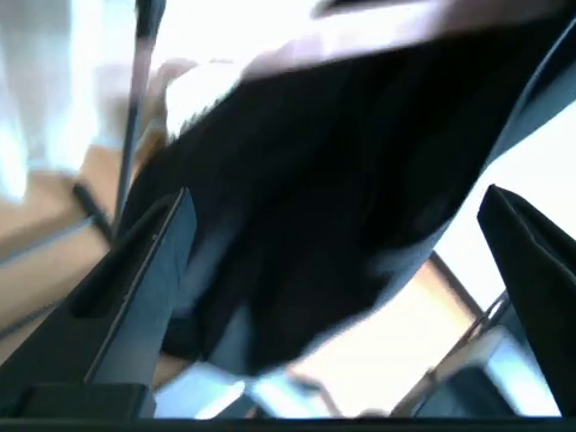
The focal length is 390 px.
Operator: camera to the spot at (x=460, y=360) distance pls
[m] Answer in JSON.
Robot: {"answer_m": 0.371}
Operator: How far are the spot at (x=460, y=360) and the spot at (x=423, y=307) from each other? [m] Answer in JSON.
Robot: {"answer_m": 1.176}
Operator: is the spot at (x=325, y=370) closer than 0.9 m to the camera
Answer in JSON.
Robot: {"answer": false}
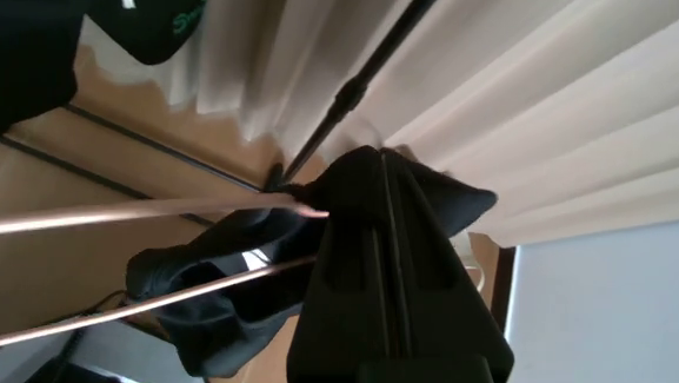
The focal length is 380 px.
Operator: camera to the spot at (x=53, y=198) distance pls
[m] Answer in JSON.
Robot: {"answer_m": 0.990}
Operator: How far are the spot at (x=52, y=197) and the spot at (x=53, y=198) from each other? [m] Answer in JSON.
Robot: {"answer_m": 0.005}
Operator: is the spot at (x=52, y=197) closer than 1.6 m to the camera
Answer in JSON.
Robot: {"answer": true}
